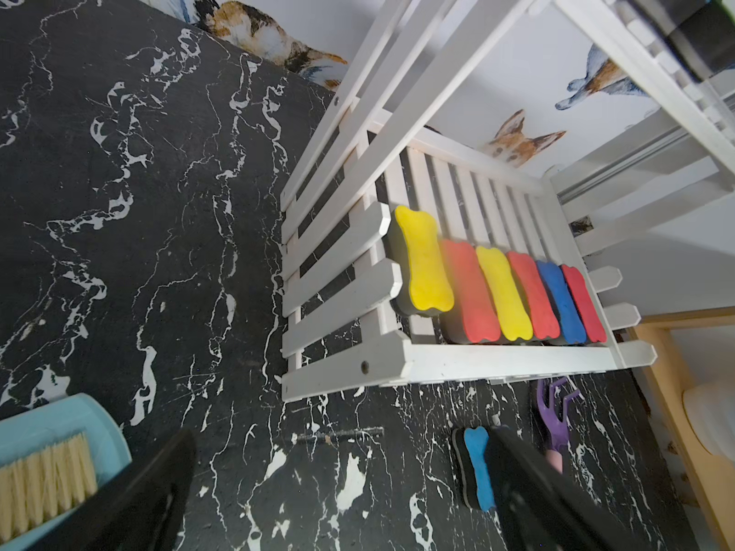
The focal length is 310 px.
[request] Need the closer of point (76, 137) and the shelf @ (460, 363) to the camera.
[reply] The nearer one is the shelf @ (460, 363).
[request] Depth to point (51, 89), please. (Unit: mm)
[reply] 251 millimeters or so.
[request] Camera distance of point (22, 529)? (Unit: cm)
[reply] It's 15.9 centimeters away.
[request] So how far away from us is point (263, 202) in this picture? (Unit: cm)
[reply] Somewhere near 33.1 centimeters.
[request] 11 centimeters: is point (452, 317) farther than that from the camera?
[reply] yes
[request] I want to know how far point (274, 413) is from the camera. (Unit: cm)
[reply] About 26.3 centimeters.
